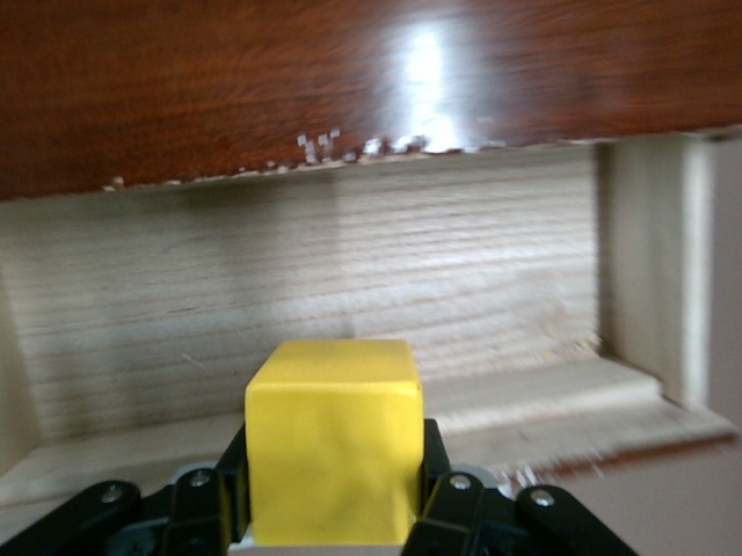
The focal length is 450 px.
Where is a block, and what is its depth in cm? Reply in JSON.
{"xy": [334, 440], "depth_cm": 12.4}
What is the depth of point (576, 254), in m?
0.235
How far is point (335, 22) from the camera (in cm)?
12.6
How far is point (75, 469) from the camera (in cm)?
18.9
